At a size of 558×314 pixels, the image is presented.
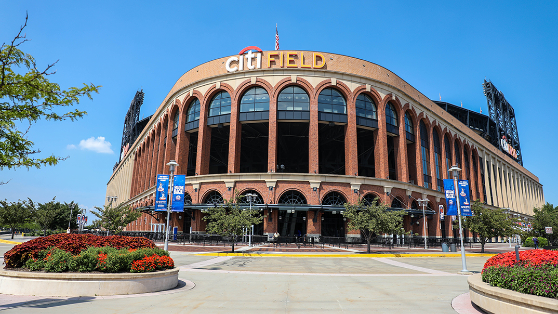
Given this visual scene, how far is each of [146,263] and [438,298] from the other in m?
8.78

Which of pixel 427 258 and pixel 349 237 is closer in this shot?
pixel 427 258

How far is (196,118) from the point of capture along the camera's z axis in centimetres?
4466

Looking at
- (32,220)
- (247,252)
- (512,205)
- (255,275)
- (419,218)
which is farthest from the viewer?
(512,205)

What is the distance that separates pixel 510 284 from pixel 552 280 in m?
0.99

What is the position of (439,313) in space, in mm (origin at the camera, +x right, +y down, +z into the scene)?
(3753, 3656, 7785)

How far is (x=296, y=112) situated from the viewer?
40.3 meters

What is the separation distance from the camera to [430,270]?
17.5 meters

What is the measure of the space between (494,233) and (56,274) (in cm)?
3536

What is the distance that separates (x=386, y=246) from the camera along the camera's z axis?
37.2 metres

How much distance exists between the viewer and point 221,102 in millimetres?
43125

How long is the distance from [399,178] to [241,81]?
2380 cm

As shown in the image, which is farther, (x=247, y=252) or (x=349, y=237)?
(x=349, y=237)

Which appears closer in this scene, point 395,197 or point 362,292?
point 362,292

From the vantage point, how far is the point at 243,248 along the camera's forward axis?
30.0 metres

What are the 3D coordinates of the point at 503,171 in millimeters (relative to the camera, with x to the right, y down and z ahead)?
(53393, 3518, 79000)

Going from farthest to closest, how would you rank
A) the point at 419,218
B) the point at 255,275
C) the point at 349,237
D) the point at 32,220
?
1. the point at 32,220
2. the point at 419,218
3. the point at 349,237
4. the point at 255,275

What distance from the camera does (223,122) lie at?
4191 centimetres

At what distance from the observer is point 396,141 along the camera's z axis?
4506cm

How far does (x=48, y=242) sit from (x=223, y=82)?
113ft

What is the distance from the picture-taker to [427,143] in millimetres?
51094

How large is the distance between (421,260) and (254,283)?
16.8m

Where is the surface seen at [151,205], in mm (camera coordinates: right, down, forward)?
(-18067, 6881, 47094)
